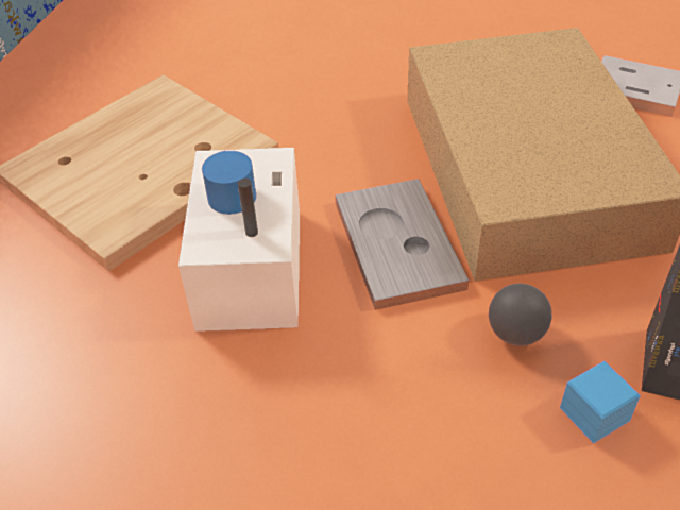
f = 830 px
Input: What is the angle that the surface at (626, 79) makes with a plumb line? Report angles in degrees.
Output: 89
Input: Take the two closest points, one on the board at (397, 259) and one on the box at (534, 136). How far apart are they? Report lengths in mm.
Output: 7
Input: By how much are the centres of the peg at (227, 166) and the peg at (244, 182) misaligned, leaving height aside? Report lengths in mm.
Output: 37
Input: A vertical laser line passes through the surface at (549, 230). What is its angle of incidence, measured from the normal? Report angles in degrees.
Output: 90
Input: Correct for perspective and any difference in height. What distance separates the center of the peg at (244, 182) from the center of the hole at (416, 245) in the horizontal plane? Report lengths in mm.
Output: 115
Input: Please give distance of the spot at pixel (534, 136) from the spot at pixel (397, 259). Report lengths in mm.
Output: 134
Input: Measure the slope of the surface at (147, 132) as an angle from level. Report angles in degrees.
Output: 0
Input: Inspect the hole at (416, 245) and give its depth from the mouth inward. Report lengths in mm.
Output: 6
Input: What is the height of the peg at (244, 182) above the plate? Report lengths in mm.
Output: 42
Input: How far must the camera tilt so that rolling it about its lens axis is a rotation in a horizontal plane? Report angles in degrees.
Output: 44
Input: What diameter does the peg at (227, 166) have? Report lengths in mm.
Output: 32
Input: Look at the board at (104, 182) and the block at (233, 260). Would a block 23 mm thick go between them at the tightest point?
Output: nope
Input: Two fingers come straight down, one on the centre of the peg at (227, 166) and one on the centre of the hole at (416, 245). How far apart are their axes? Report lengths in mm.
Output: 124
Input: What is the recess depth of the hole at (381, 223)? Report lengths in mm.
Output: 3
